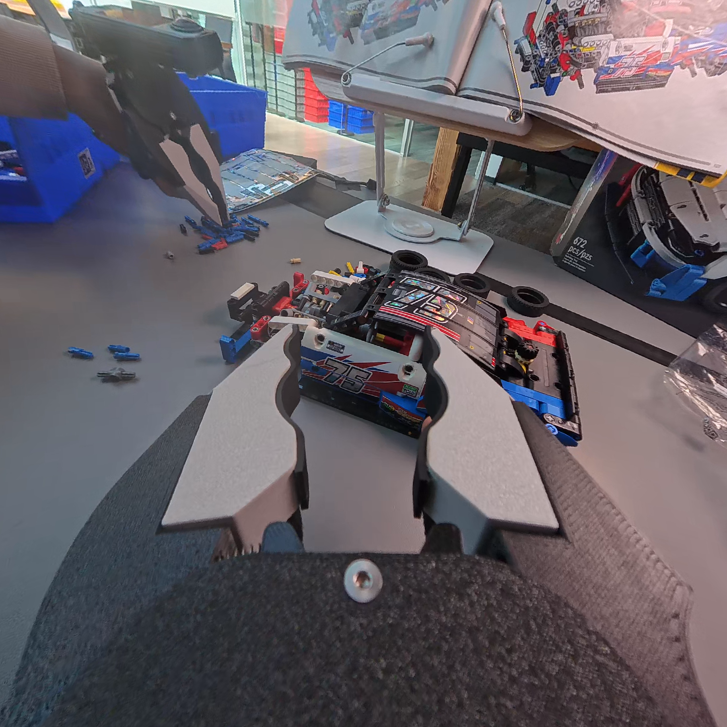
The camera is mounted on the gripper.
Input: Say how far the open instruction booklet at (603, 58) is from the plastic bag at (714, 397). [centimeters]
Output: 30.6 centimeters.
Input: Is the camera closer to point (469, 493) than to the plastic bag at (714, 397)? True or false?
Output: True.
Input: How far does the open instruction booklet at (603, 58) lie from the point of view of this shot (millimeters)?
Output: 269 millimeters.
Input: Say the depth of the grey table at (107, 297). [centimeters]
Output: 29.3 centimeters.
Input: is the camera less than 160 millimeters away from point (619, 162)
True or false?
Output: False.
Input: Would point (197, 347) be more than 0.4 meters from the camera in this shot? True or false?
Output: False.
